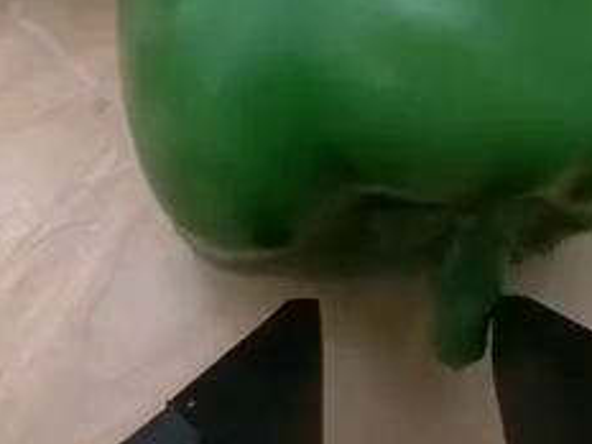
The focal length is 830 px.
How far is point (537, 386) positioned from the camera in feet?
0.285

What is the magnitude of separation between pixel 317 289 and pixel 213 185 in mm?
52

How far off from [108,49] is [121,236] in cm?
3.3

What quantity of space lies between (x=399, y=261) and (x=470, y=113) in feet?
0.211

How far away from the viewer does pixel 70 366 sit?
129mm

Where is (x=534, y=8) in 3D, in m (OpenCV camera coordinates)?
(0.021, -0.019, 0.072)

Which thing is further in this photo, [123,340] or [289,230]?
[123,340]

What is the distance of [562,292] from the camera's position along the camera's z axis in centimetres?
13.5

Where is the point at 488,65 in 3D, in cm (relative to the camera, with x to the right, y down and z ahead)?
(1.7, -1.4, 7.2)

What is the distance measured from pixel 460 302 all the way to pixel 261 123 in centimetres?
4.4

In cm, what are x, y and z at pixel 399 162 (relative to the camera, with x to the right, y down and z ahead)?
(1.0, -0.6, 7.6)

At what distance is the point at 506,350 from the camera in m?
0.098

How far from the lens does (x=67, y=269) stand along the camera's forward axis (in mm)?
133

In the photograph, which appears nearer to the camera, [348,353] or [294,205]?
[294,205]

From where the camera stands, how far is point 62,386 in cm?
12.9

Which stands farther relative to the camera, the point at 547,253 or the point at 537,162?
the point at 547,253

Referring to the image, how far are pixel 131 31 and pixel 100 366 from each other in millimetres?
59

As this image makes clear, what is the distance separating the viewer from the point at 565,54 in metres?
0.073

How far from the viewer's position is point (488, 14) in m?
0.072

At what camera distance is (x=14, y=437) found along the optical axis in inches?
4.98

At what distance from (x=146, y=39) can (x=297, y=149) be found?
0.021 meters
